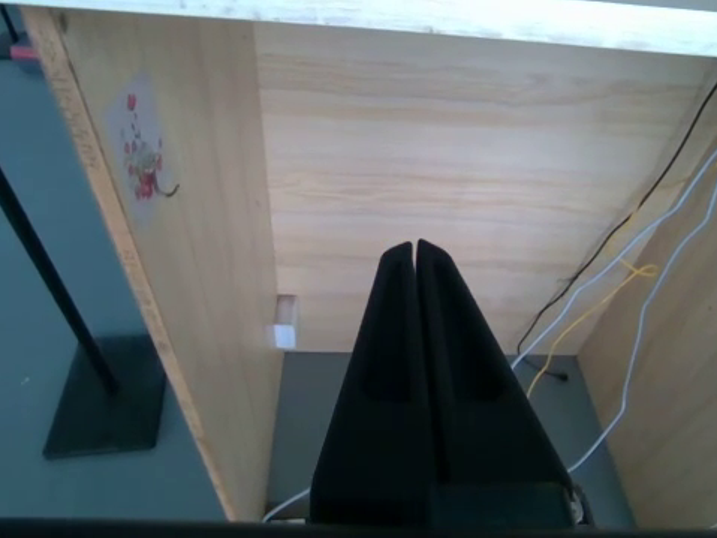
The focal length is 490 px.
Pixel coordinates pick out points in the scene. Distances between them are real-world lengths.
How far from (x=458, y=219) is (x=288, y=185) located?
0.999ft

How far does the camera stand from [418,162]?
0.800 meters

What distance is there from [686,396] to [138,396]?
40.10 inches

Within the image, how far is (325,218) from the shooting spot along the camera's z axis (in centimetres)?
86.9

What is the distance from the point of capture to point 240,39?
1.917ft

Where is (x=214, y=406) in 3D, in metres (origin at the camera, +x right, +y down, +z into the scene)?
(-0.160, 0.153, 0.547)

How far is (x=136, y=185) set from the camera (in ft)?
1.115

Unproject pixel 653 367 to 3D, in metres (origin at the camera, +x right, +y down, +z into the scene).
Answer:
(0.549, 0.187, 0.910)

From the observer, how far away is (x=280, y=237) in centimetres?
89.3

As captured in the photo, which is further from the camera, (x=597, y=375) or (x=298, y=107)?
(x=597, y=375)

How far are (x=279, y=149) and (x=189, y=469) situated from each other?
61.1cm

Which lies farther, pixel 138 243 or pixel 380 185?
pixel 380 185

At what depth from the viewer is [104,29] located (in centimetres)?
28.7

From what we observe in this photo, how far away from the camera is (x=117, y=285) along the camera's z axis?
3.868ft

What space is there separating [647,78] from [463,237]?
37.8 centimetres

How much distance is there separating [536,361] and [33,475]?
1038 mm

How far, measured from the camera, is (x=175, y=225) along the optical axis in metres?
0.414

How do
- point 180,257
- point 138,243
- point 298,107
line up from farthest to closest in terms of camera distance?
1. point 298,107
2. point 180,257
3. point 138,243

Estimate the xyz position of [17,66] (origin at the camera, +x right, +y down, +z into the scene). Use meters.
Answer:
(-1.113, -0.657, 1.661)

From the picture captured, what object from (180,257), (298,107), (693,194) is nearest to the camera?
(180,257)

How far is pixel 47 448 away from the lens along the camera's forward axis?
3.048 feet

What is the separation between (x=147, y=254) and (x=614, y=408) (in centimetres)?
100.1

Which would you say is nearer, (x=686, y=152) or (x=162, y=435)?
(x=686, y=152)
